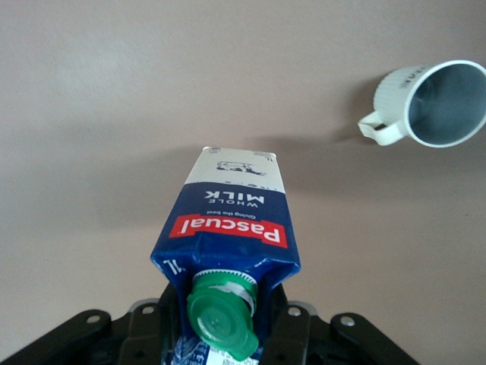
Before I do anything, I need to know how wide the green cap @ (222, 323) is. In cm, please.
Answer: About 2.8 centimetres, judging by the image.
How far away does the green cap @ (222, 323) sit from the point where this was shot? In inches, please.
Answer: Close to 4.8 inches.
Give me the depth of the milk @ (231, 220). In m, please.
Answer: Close to 0.156 metres.
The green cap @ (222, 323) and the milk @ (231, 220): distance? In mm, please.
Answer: The distance is about 51 millimetres.
